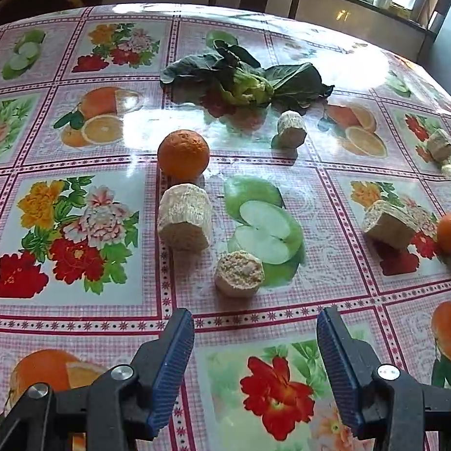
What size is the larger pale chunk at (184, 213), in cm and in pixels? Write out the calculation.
Real size ≈ 3.7 cm
Edges: (184, 183), (184, 250)
Size in pixels = 250 - 183 = 67 px
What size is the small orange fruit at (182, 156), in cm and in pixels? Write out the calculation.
Real size ≈ 3.3 cm
Edges: (172, 177), (195, 131)
Size in pixels = sqrt((195 - 172)^2 + (177 - 131)^2) = 51 px
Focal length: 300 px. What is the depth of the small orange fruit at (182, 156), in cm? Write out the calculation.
Depth = focal length * real size / size in pixels = 300 * 3.3 / 51 = 19.4 cm
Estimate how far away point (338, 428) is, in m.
0.12
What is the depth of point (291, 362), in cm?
14.0
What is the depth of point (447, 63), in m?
1.13
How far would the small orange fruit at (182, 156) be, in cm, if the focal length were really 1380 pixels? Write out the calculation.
Depth = focal length * real size / size in pixels = 1380 * 3.3 / 51 = 89.3 cm
